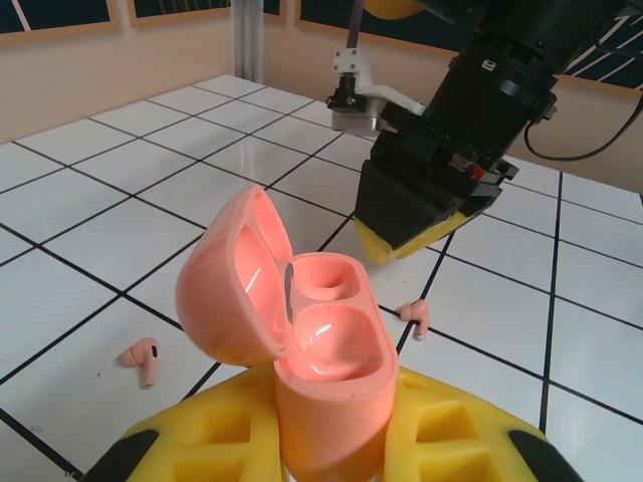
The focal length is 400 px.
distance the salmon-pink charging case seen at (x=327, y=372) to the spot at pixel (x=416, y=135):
177mm
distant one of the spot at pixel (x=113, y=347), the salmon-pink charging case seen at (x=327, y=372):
the spot at pixel (x=113, y=347)
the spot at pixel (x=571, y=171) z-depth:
609mm
